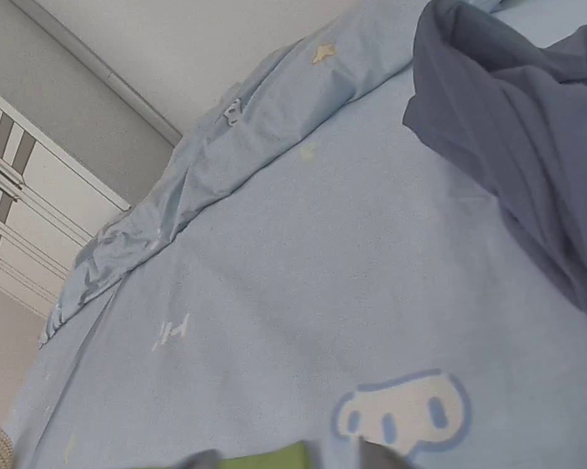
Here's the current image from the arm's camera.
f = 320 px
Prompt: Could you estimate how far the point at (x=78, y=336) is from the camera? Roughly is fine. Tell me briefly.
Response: The point at (x=78, y=336) appears at a camera distance of 0.57 m.

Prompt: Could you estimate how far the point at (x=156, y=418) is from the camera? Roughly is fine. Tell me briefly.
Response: The point at (x=156, y=418) appears at a camera distance of 0.20 m.

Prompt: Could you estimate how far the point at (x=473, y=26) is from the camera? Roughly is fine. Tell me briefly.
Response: The point at (x=473, y=26) appears at a camera distance of 0.12 m.

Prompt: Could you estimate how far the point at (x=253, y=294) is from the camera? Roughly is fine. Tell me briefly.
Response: The point at (x=253, y=294) appears at a camera distance of 0.23 m.

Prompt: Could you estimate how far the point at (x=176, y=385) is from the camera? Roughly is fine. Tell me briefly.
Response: The point at (x=176, y=385) appears at a camera distance of 0.21 m.

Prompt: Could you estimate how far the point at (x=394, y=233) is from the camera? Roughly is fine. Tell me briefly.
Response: The point at (x=394, y=233) appears at a camera distance of 0.17 m.

